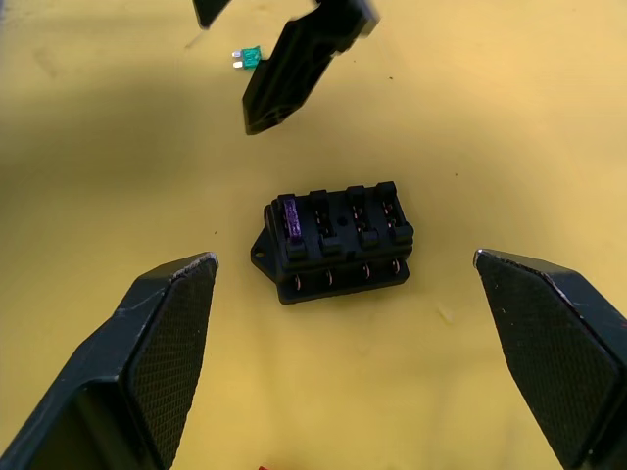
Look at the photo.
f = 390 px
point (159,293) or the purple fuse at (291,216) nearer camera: point (159,293)
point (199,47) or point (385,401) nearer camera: point (385,401)
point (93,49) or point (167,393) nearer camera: point (167,393)
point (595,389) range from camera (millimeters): 62
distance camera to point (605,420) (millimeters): 61
